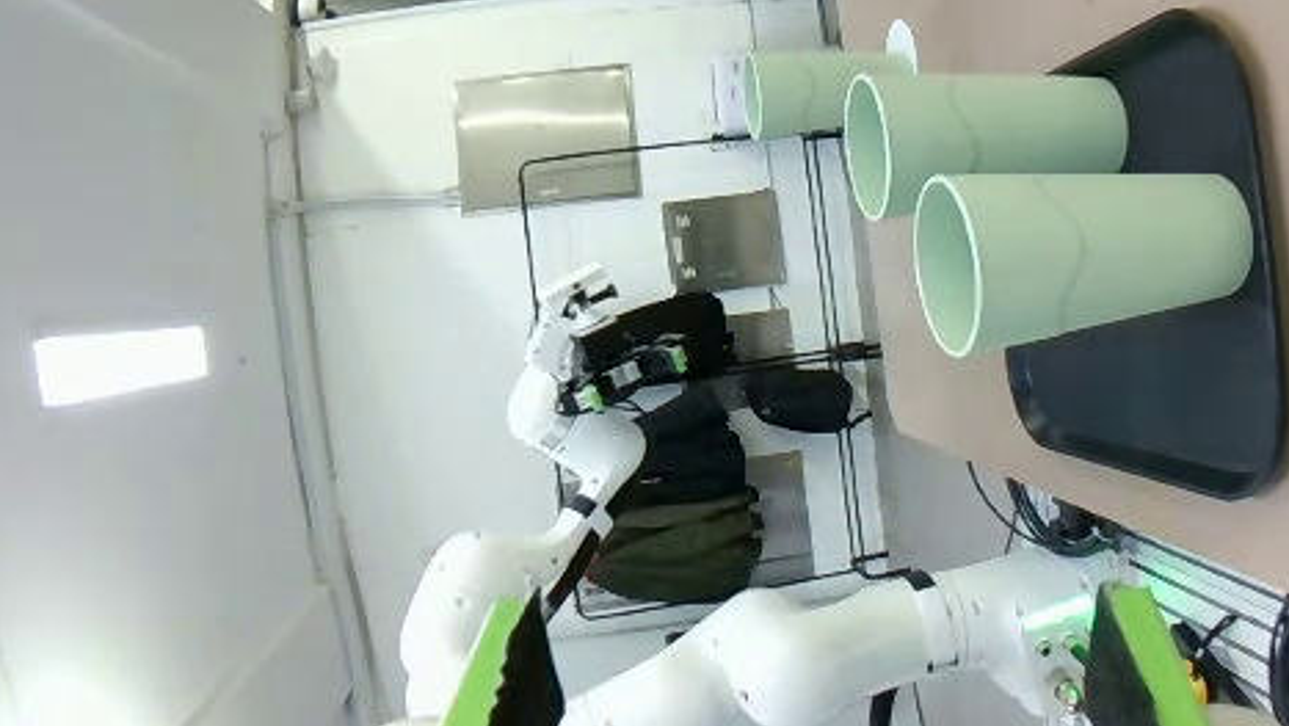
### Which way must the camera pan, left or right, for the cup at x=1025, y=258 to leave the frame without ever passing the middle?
left

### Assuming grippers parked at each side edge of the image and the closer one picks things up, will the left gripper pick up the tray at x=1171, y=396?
no

